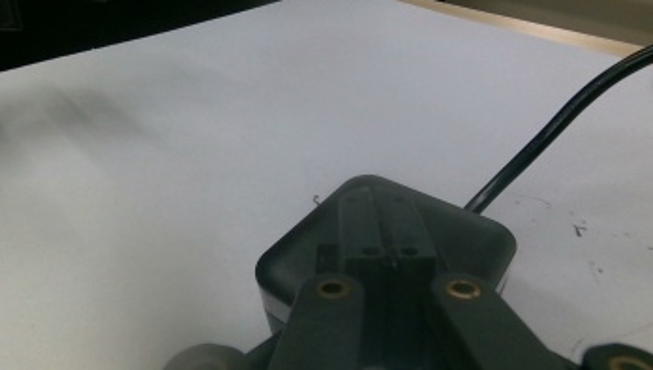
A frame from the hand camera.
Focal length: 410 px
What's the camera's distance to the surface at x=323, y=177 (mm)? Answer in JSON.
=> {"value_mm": 239}
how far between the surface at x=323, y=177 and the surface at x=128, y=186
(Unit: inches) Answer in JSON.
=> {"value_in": 4.6}
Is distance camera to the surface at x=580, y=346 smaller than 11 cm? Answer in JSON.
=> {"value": false}
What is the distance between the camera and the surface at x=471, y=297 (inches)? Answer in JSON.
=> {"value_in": 2.6}
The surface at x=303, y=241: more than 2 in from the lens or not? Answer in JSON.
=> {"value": true}
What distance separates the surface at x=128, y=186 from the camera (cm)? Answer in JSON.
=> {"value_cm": 24.4}
